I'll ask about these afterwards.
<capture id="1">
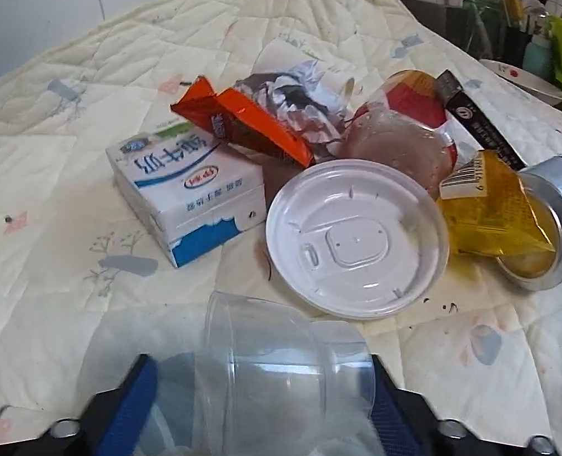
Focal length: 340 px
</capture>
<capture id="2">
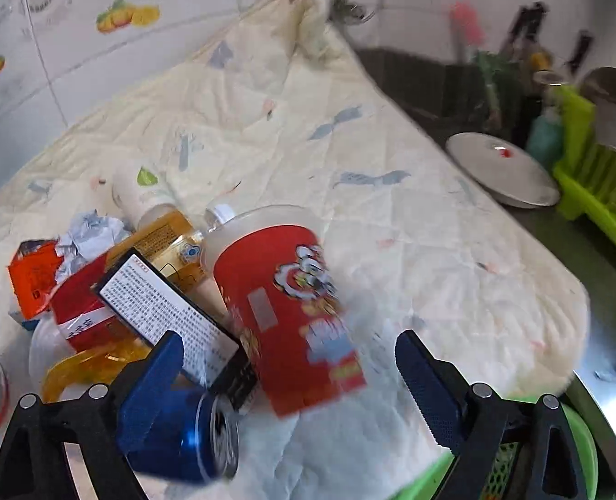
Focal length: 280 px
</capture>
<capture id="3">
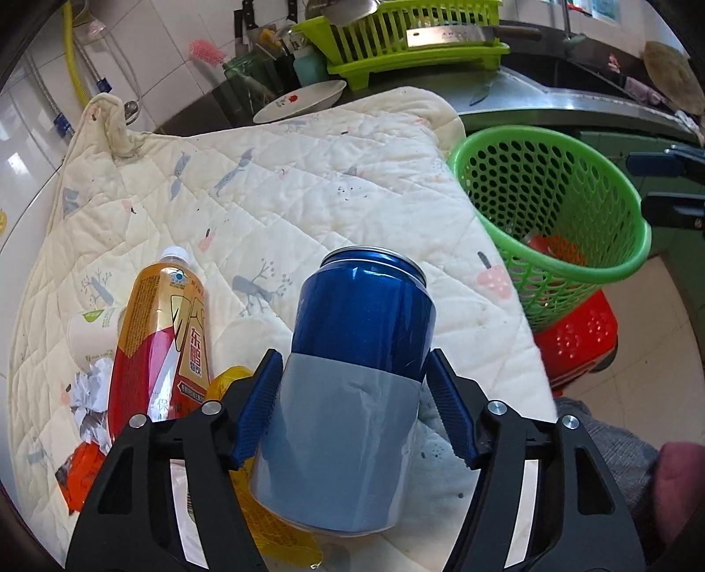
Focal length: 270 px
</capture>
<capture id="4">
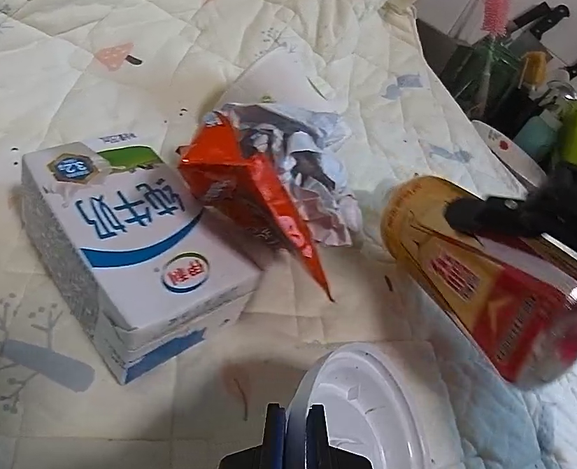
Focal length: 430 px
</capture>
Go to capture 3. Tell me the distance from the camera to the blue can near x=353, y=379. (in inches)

3.4

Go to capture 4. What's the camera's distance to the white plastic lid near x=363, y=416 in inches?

6.1

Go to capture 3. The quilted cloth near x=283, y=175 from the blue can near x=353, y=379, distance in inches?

10.3

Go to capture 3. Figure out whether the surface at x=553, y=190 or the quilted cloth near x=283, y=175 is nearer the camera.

quilted cloth near x=283, y=175

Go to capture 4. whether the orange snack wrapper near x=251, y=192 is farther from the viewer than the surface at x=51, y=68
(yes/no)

no

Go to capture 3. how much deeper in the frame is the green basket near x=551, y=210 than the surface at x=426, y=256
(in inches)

7.3

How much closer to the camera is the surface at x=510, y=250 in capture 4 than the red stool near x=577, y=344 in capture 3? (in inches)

6.3

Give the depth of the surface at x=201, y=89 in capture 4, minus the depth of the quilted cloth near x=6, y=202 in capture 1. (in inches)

3.4

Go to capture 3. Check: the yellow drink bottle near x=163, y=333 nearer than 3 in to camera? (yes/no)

no

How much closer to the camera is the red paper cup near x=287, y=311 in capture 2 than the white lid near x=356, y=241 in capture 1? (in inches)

1.6

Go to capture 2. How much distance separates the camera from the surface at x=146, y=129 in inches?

13.0

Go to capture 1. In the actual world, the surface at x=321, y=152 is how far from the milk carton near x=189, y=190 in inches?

3.4

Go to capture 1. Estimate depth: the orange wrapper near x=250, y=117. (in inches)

6.4

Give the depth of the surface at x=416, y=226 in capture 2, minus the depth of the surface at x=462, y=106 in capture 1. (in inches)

2.9

